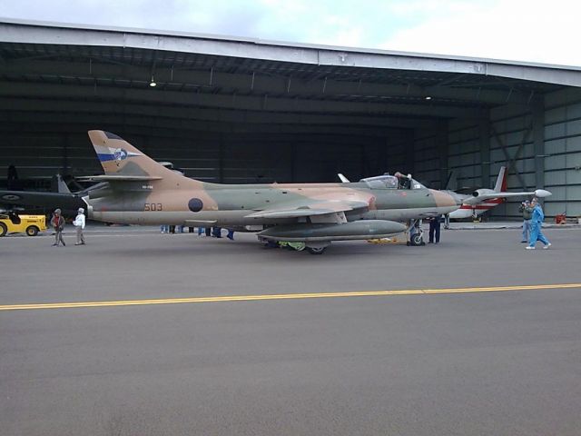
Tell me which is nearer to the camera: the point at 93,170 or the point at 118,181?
the point at 118,181

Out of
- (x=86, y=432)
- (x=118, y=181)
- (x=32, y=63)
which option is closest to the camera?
(x=86, y=432)

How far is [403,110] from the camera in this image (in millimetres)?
38625

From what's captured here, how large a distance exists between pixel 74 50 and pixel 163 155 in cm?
2422

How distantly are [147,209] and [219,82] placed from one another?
18.4 m

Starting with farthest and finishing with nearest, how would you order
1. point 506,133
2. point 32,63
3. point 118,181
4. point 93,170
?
point 93,170 > point 506,133 > point 32,63 > point 118,181

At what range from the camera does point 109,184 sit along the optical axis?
14.5 metres

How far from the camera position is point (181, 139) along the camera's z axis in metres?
49.2

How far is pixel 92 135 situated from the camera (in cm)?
1442

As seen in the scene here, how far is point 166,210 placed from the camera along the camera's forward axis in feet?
47.5

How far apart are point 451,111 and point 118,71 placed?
87.9ft

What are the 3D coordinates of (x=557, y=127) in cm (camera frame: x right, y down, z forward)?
(1975, -667, 3419)

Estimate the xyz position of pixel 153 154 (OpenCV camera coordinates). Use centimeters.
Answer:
(-1436, -663, 4866)

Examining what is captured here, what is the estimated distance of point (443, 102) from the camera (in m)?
37.7

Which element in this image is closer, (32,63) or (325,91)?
(32,63)

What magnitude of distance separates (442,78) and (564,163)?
37.8ft

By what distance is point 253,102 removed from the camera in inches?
1446

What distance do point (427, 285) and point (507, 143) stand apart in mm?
34094

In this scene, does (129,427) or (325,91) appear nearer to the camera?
(129,427)

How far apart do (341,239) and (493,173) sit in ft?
99.9

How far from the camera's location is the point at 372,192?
16125 mm

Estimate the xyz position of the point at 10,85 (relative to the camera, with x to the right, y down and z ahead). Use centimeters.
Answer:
(-1899, -896, 3139)

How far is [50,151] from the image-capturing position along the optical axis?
4616cm
